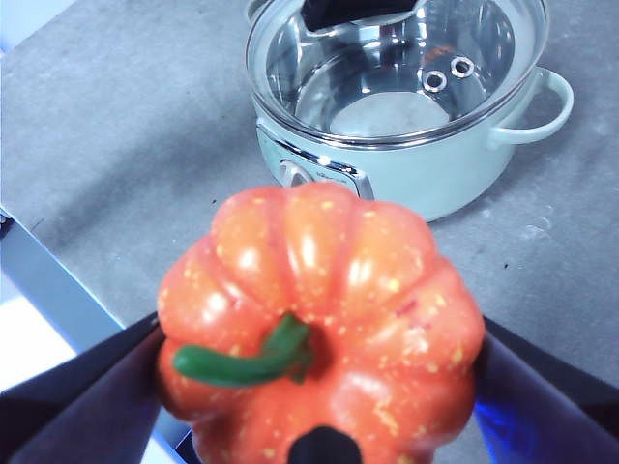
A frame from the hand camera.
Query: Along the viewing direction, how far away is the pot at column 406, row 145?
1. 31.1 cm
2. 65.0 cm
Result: 1. 31.1 cm
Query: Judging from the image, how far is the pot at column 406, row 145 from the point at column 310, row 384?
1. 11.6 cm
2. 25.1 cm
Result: 2. 25.1 cm
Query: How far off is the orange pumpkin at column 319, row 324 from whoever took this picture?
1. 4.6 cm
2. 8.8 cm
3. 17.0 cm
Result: 2. 8.8 cm
